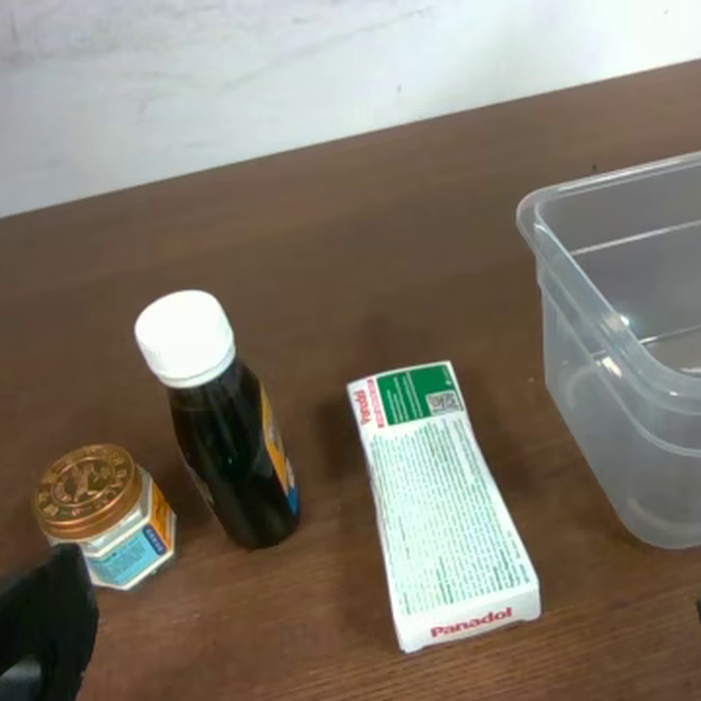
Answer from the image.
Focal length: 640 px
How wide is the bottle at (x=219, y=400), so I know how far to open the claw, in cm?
~3.5 cm
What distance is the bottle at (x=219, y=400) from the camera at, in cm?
~22.0 cm
